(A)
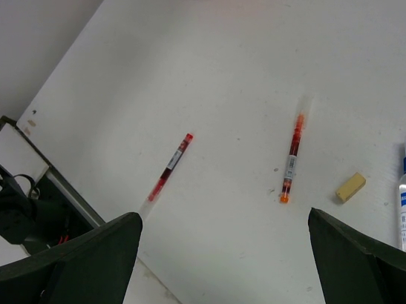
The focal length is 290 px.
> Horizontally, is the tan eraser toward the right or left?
right
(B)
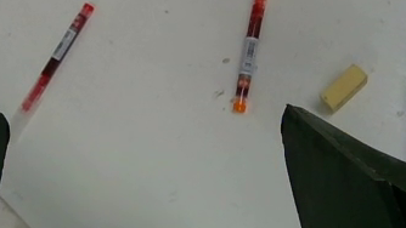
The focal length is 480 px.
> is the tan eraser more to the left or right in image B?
right
